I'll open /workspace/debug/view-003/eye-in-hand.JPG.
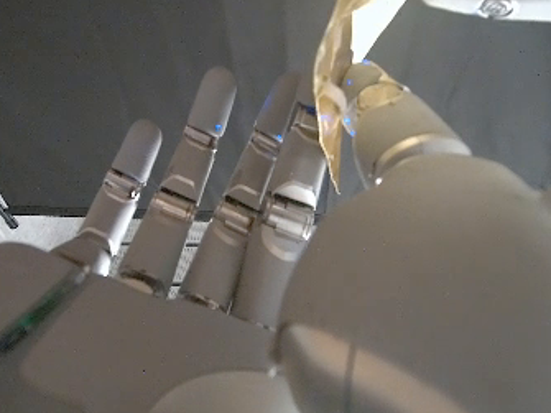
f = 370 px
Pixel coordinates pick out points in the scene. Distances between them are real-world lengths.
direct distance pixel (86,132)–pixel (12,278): 700 millimetres
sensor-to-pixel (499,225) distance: 62 millimetres
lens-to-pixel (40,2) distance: 509 millimetres
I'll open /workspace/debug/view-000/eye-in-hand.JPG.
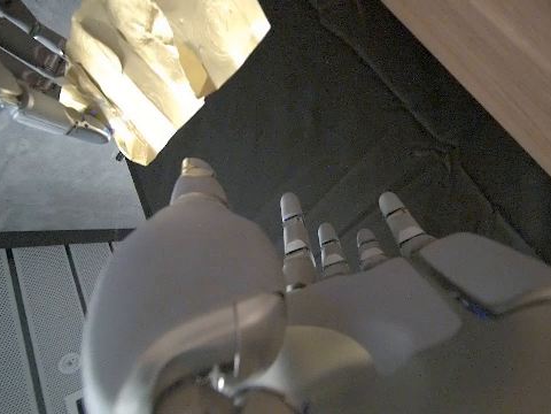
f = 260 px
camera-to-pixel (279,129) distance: 644 millimetres
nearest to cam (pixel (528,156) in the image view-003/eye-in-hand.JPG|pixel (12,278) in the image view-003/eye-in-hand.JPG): Pixel (12,278) in the image view-003/eye-in-hand.JPG
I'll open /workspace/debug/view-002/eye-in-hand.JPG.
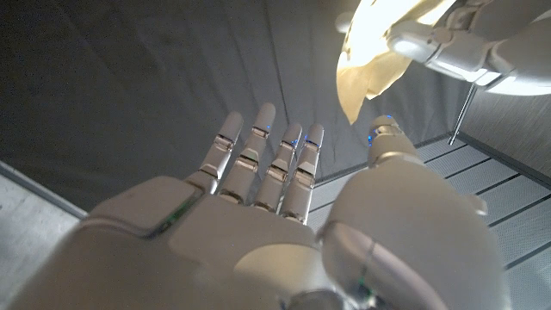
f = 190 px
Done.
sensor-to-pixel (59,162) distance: 559 millimetres
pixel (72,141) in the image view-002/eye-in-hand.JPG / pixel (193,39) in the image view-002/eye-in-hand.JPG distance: 436 millimetres
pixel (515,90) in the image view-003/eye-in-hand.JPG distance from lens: 617 millimetres
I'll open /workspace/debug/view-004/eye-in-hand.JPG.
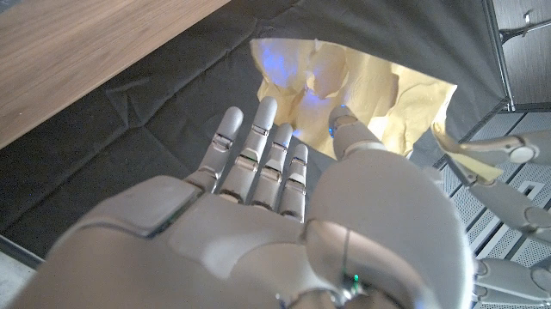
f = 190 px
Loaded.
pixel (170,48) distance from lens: 469 millimetres
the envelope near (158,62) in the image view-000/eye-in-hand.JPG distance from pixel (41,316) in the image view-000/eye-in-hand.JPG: 1442 millimetres
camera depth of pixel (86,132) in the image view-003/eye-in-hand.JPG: 667 millimetres
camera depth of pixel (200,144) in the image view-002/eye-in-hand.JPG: 639 millimetres
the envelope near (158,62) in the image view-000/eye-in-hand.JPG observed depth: 168 millimetres
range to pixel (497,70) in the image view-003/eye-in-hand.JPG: 595 millimetres
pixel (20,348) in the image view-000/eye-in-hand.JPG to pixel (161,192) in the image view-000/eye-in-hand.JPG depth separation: 168 millimetres
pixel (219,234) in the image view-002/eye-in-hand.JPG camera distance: 62 millimetres
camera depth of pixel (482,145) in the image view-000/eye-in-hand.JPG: 429 millimetres
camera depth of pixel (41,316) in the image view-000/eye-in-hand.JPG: 1162 millimetres
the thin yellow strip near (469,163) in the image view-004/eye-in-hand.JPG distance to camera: 141 millimetres
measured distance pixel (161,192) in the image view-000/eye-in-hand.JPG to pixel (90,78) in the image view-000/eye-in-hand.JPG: 758 millimetres
